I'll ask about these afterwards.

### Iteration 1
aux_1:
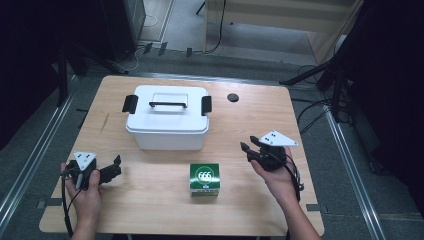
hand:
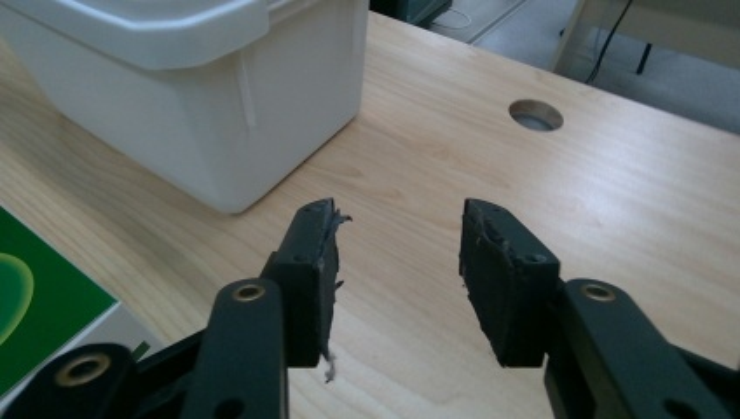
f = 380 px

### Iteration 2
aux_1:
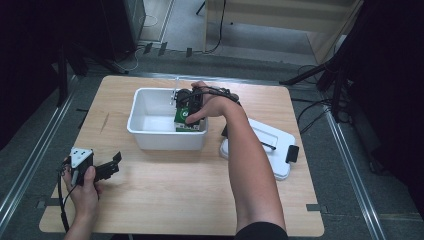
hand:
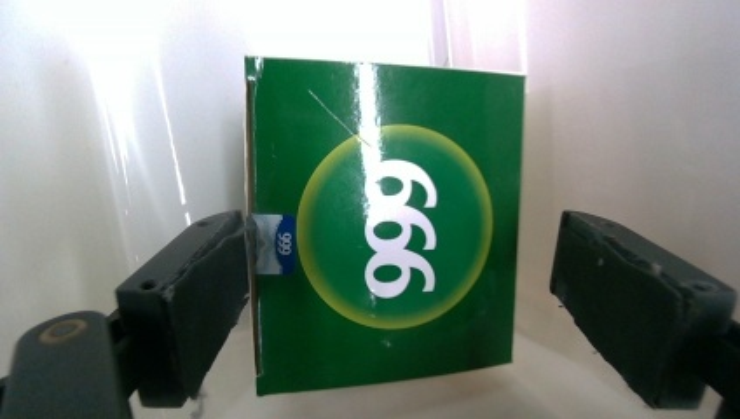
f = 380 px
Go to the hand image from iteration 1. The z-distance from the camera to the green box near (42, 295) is 0.13m.
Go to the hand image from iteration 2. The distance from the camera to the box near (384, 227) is 0.09m.
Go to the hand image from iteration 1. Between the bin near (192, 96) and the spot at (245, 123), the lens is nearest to the bin near (192, 96).
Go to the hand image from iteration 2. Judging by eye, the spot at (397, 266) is 0.09m from the camera.
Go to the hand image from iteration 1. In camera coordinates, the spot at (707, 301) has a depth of 0.23m.
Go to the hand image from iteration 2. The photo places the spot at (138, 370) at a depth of 0.06m.
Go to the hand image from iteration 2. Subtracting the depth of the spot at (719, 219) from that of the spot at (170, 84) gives -0.07m.
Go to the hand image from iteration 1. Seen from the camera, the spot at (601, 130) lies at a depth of 0.33m.
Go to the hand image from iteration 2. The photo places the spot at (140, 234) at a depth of 0.16m.
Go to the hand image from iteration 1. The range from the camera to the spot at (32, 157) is 0.29m.
